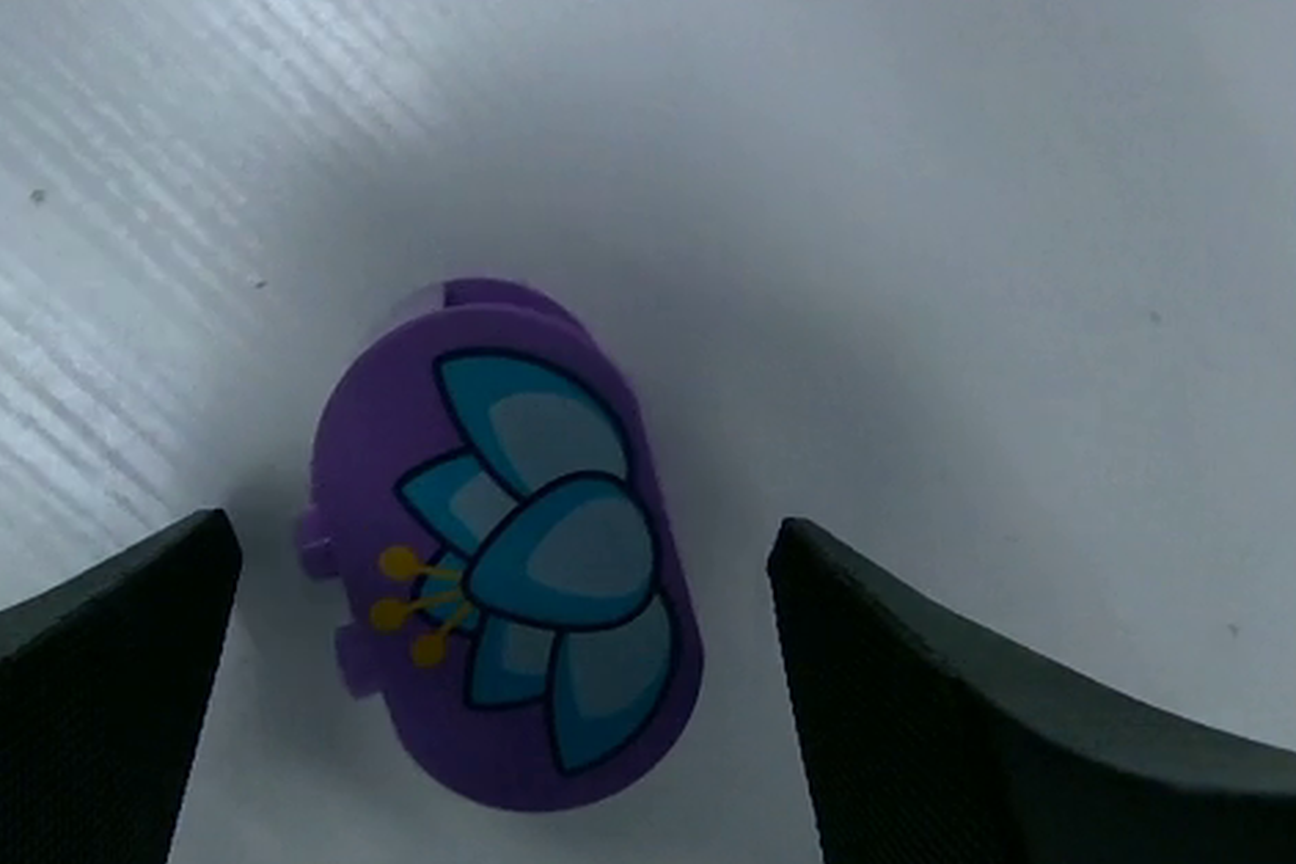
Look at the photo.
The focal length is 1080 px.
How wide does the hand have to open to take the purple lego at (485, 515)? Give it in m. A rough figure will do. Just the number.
0.04
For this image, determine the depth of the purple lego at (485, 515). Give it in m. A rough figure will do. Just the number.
0.12
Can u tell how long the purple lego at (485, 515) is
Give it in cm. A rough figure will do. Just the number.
6
